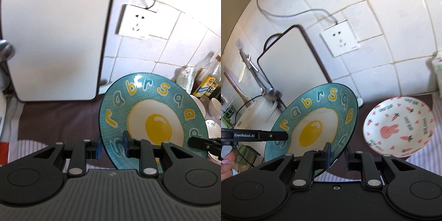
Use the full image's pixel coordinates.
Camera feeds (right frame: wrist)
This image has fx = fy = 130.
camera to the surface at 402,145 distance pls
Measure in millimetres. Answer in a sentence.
Relative to the camera, the surface at 402,145 sits at a depth of 265 millimetres.
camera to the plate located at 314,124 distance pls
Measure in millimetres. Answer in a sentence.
Relative to the camera, the plate located at 314,124 sits at a depth of 211 millimetres.
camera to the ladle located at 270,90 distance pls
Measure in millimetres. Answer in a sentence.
Relative to the camera, the ladle located at 270,90 sits at a depth of 479 millimetres.
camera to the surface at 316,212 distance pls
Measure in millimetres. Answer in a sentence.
Relative to the camera, the surface at 316,212 sits at a depth of 37 millimetres.
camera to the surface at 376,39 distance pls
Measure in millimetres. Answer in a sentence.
Relative to the camera, the surface at 376,39 sits at a depth of 295 millimetres.
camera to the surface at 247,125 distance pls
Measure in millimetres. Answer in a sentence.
Relative to the camera, the surface at 247,125 sits at a depth of 422 millimetres.
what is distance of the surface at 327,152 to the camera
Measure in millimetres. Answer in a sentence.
The surface at 327,152 lies at roughly 105 millimetres from the camera.
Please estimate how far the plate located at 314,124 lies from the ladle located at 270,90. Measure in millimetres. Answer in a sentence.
The distance of the plate located at 314,124 from the ladle located at 270,90 is about 367 millimetres.
